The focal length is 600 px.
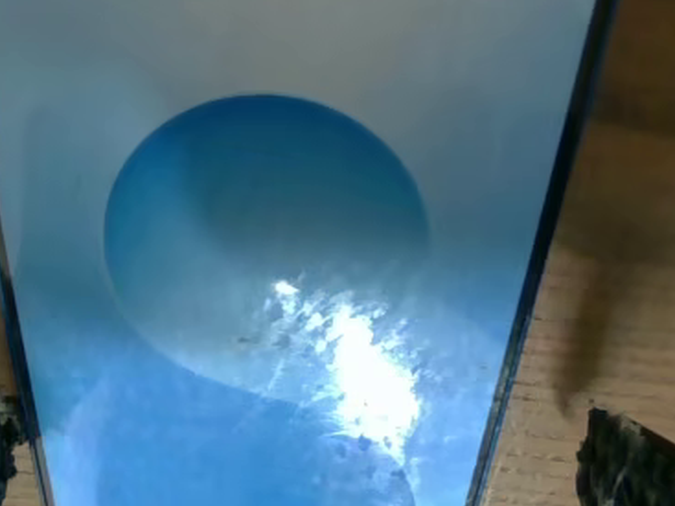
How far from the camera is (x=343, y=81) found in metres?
0.07

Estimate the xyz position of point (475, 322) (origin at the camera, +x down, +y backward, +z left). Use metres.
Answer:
(0.011, -0.092, -0.021)

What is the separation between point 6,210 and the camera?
80mm

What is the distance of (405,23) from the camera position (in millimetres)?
71

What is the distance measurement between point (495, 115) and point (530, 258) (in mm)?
23

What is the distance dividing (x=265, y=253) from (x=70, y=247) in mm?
27

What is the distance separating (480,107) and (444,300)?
2.9cm

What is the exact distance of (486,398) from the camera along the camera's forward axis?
3.93 inches

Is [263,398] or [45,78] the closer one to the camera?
[45,78]

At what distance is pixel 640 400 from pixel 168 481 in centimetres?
8.3

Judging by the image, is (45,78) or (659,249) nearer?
(45,78)

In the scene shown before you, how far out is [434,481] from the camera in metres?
0.11

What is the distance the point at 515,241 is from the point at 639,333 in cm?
3.1

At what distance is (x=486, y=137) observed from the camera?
79 mm

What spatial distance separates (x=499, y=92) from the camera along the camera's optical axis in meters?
0.08

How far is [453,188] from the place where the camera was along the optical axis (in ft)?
0.27

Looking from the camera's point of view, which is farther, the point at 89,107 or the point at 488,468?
the point at 488,468

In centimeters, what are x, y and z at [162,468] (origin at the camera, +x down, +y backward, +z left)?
(3.7, -10.1, 3.0)

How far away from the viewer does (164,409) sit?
9.5 centimetres

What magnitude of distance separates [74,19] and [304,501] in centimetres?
8.5

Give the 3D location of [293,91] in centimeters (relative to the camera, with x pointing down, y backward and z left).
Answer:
(-2.0, -7.3, 0.6)
